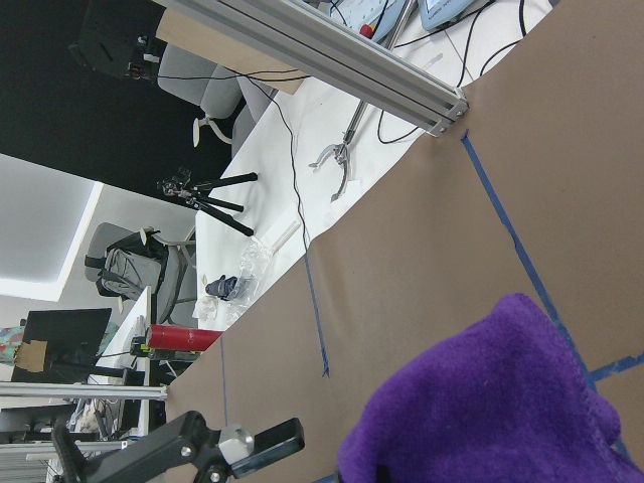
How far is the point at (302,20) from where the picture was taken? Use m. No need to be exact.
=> 0.49 m.
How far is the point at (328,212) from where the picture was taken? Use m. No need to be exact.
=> 1.06 m.
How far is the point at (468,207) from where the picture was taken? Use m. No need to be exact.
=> 0.62 m.
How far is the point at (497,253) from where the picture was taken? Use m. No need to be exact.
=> 0.57 m.
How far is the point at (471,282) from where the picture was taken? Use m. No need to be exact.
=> 0.59 m.
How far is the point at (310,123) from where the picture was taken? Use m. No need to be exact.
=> 1.24 m.
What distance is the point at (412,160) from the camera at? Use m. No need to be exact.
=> 0.72 m.
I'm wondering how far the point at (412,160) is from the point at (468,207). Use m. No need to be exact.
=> 0.14 m.
